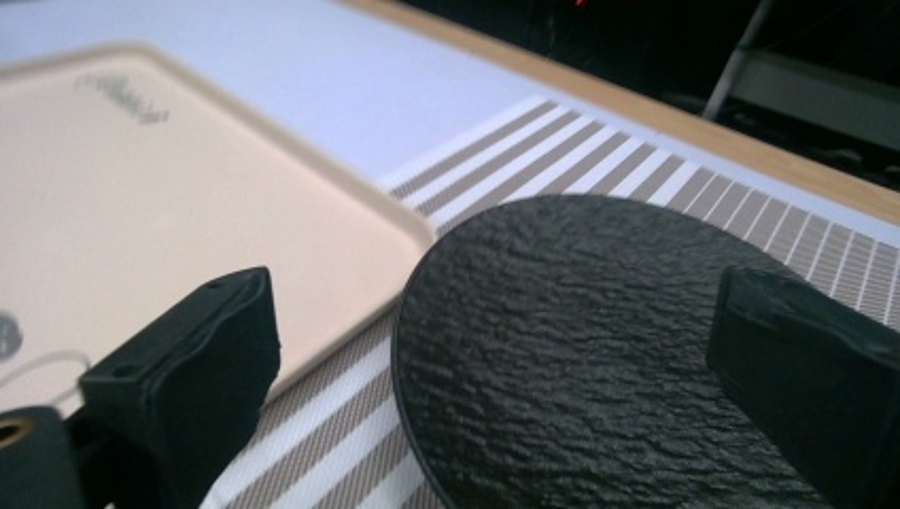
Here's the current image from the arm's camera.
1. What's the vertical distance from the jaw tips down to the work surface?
The drop is 10.0 cm.
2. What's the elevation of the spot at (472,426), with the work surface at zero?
It's 1.8 cm up.
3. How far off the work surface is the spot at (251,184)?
It's 0.0 cm up.
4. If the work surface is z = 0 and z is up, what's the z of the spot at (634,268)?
It's 1.7 cm up.
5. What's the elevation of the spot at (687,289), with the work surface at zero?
Its height is 1.8 cm.
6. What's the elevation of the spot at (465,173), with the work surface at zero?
Its height is 0.0 cm.
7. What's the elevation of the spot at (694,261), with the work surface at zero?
Its height is 2.2 cm.
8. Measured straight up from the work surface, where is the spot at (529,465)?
It's 1.6 cm up.
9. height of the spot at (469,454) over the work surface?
It's 2.0 cm up.
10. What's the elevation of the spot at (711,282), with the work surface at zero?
It's 2.0 cm up.
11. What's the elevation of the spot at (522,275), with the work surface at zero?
Its height is 1.6 cm.
